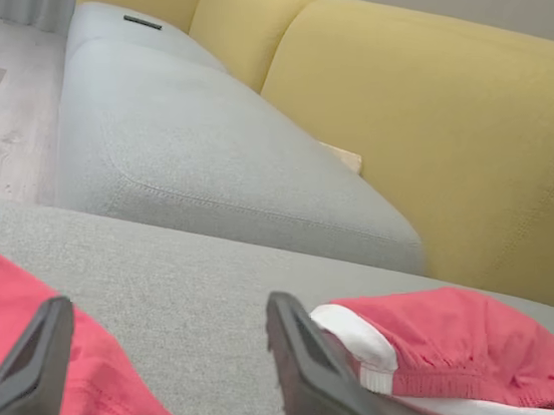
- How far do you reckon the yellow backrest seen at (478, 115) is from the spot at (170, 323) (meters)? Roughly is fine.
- 0.77m.
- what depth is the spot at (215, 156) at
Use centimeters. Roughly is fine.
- 75cm.
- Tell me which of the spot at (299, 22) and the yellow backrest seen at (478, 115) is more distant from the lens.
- The spot at (299, 22).
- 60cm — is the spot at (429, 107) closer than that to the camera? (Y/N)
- N.
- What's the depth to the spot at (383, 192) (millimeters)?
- 1067mm.
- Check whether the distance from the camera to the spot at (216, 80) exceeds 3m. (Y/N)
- N.
